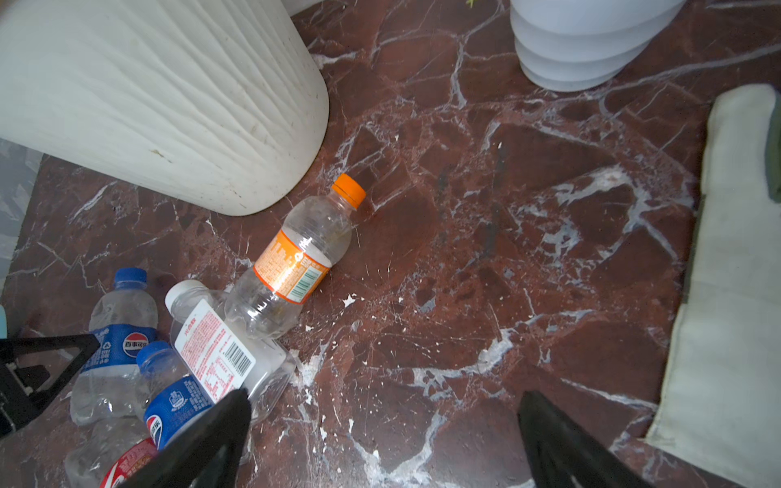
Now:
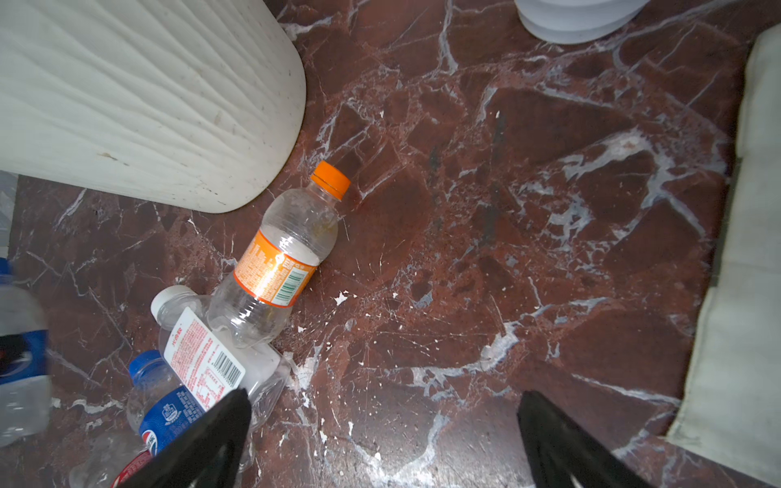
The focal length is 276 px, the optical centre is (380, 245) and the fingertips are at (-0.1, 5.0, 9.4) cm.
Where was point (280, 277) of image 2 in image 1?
[297, 274]
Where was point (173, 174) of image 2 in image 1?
[207, 174]
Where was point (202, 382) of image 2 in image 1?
[212, 370]
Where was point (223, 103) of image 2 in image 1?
[260, 116]
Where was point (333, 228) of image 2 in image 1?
[346, 235]
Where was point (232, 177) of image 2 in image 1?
[257, 183]
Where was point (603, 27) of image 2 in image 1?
[591, 80]
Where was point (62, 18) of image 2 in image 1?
[146, 34]
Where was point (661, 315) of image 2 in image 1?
[640, 327]
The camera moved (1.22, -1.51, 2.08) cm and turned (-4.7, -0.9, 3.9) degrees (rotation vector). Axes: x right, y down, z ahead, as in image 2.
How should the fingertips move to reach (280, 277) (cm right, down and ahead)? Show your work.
Same point in image 1: (297, 274)
Lens distortion: small
Corrected for the turn = (297, 274) rotated by (4.7, 0.9, -3.9) degrees = (304, 257)
Shift in x = 304 − 280 = 24 px
Pixels from centre = 304 − 380 = -76 px
Depth = (focal length × move right − pixels from centre × move ahead) / shift = (276 × 1.22 − (-76) × 2.08) / 24 = (336.72 − (-158.08)) / 24 = 494.8 / 24 = 20.6 cm
Right of the camera ≈ -7.4 cm
Down from the camera ≈ 2.2 cm
Offset = (right, down, depth) − fingertips = (-7.4, 2.2, 20.6) − (-0.1, 5.0, 9.4) = (-7.3, -2.8, 11.2) cm
Would the fingertips close on that exact spot? no
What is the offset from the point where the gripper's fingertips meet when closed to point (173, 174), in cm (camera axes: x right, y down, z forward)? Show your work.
Same point in image 1: (207, 174)
Lens distortion: small
Corrected for the turn = (207, 174) rotated by (4.7, 0.9, -3.9) degrees = (204, 162)
Shift in x = 204 − 173 = 31 px
Pixels from centre = 204 − 380 = -176 px
Depth = (focal length × move right − pixels from centre × move ahead) / shift = (276 × 1.22 − (-176) × 2.08) / 31 = (336.72 − (-366.08)) / 31 = 702.8 / 31 = 22.7 cm
Right of the camera ≈ -17.1 cm
Down from the camera ≈ -5.6 cm
Offset = (right, down, depth) − fingertips = (-17.1, -5.6, 22.7) − (-0.1, 5.0, 9.4) = (-17.0, -10.6, 13.3) cm
Would the fingertips close on that exact spot? no
